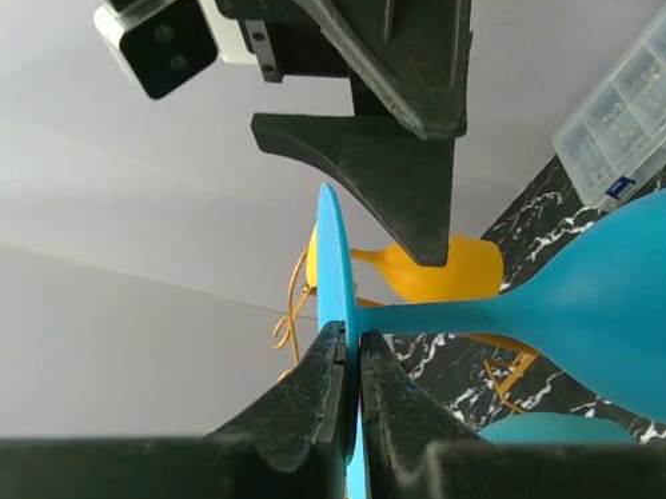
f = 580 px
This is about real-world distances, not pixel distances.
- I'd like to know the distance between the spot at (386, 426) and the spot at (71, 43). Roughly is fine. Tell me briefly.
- About 65 cm.
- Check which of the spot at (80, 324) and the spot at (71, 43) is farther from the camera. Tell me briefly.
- I'd go with the spot at (80, 324).
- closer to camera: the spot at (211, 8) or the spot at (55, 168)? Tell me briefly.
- That would be the spot at (211, 8).
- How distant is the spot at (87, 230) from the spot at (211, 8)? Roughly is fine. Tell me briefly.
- Roughly 65 cm.
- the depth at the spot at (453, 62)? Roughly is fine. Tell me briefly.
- About 17 cm.
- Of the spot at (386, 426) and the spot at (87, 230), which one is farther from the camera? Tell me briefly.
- The spot at (87, 230) is the more distant one.
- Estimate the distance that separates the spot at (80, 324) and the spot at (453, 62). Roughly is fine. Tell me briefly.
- Approximately 79 cm.
